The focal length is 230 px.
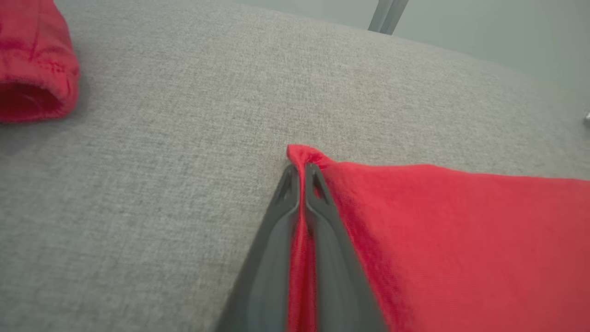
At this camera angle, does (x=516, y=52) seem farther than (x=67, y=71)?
Yes

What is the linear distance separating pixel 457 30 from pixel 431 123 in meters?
0.585

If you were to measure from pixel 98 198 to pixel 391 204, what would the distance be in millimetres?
121

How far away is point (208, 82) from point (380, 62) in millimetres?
139

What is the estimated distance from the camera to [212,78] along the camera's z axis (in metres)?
0.137

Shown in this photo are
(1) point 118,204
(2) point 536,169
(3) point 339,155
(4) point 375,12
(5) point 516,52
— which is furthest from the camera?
(5) point 516,52

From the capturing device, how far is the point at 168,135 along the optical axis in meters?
0.107

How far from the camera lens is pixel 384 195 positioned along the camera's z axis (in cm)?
10.3

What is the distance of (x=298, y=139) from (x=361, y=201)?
0.145 ft

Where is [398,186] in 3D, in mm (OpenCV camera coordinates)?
(50, 13, 108)

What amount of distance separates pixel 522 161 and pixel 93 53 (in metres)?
0.282

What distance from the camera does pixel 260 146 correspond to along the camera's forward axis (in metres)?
0.112

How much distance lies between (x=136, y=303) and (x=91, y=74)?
0.417 feet

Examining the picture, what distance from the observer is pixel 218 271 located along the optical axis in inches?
3.08

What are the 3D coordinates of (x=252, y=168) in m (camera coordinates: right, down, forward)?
(-0.019, 0.004, 0.104)

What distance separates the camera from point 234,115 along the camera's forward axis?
0.398 feet

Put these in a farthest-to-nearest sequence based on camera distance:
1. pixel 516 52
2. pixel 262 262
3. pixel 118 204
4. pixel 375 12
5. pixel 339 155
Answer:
pixel 516 52 → pixel 375 12 → pixel 339 155 → pixel 118 204 → pixel 262 262

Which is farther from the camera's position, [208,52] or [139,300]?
[208,52]

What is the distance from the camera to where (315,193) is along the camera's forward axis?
3.50 inches

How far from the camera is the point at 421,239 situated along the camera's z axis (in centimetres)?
9.4

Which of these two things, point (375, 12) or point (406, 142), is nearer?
point (406, 142)

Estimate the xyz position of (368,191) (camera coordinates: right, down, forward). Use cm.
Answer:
(3.4, 1.5, 10.3)

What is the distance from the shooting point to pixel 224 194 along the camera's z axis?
95mm
